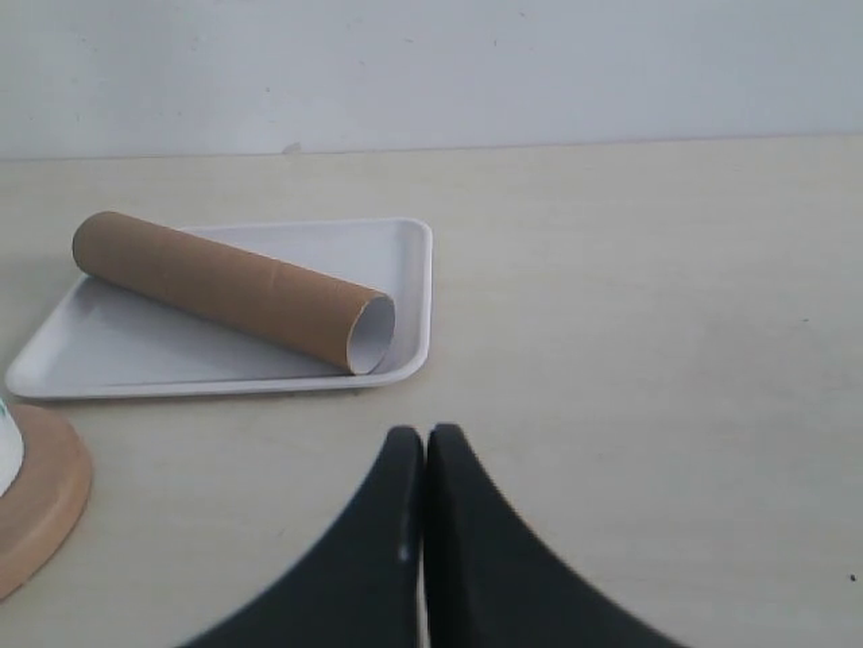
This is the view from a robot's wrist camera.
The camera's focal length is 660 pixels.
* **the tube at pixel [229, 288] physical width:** 5 centimetres
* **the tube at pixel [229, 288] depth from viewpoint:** 41 centimetres
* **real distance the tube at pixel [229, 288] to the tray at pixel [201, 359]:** 5 centimetres
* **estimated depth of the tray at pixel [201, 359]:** 43 centimetres
